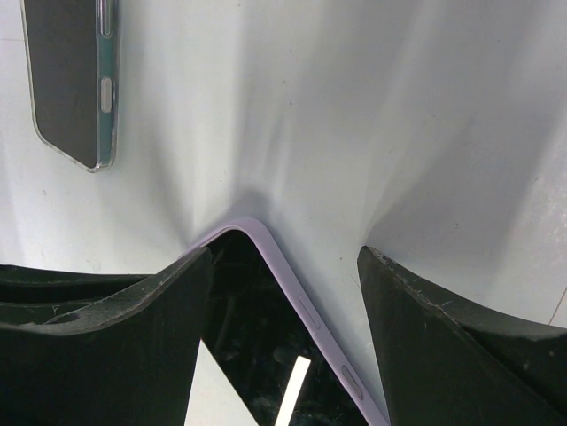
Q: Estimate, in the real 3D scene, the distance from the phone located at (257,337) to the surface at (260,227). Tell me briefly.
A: approx 6.0 cm
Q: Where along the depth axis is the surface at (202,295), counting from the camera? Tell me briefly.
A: About 13.5 cm from the camera.
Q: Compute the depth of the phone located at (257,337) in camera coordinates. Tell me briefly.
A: About 18.4 cm.
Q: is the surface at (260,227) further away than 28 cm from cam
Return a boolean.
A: false
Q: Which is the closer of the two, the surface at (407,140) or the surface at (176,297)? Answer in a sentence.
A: Pretty sure it's the surface at (176,297).
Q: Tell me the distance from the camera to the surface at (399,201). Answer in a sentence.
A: I'd say 13.7 cm.
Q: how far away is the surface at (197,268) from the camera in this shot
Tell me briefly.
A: 12.6 cm.
